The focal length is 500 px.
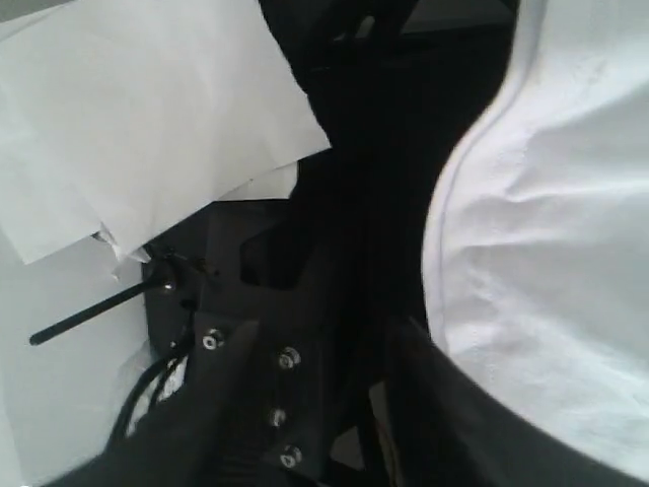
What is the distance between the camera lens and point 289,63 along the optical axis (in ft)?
0.874

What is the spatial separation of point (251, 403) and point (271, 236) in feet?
0.690

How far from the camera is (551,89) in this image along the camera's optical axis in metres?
0.178

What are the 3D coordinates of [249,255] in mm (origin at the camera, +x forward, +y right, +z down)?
(287, -42, 19)

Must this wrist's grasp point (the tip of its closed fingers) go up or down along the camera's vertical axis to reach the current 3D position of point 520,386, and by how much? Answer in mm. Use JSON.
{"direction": "down", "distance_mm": 36}

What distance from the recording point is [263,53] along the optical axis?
0.269m

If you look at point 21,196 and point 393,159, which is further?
point 21,196

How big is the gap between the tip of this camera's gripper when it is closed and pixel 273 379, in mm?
109

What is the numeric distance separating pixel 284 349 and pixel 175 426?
150mm

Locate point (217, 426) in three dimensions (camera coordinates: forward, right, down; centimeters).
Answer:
(7.3, -1.5, 3.0)

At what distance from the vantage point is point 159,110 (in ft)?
1.046

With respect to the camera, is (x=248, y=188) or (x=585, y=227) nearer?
(x=585, y=227)

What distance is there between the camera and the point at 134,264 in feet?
1.244

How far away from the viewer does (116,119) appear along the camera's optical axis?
322 mm

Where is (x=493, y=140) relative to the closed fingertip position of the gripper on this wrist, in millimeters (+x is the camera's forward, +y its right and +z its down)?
(71, 65, -63)

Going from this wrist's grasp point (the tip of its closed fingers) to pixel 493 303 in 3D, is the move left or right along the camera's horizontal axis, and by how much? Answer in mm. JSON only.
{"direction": "right", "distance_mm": 71}

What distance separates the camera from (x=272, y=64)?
27.1 cm

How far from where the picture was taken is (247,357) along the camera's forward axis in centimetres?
9.4

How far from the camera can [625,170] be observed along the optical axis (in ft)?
0.564

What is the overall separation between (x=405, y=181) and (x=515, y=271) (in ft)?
0.253

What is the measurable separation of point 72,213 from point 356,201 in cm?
19.9

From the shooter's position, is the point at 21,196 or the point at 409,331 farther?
the point at 21,196

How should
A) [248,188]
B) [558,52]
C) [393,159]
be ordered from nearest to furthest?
[558,52] → [393,159] → [248,188]

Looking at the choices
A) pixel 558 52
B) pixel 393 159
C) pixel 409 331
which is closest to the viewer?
pixel 409 331

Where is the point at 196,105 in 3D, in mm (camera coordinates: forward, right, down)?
(311, -78, -73)

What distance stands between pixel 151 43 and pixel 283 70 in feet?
0.294

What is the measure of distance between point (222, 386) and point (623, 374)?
16.9 centimetres
